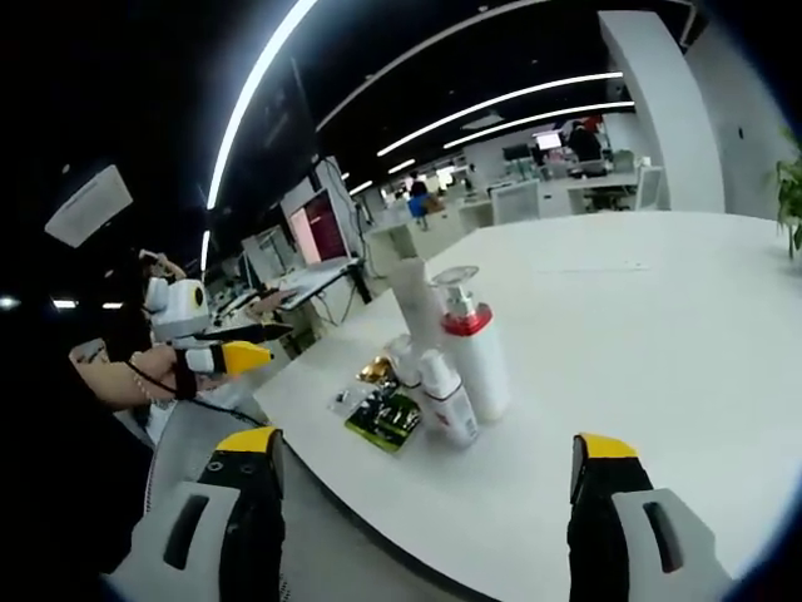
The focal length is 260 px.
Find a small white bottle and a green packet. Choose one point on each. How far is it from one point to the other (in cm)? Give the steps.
Small white bottle: at (444, 389), depth ~ 21.4 cm
Green packet: at (385, 419), depth ~ 32.1 cm
Gap in the image plane ~ 9.9 cm
Depth gap = 32.1 - 21.4 = 10.7 cm
Distance = sqrt(gap in the image plane**2 + depth gap**2) = sqrt(9.9**2 + 10.7**2) = 14.6 cm
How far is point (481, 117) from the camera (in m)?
4.371
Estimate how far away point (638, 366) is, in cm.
22.8
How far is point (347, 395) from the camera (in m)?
0.405
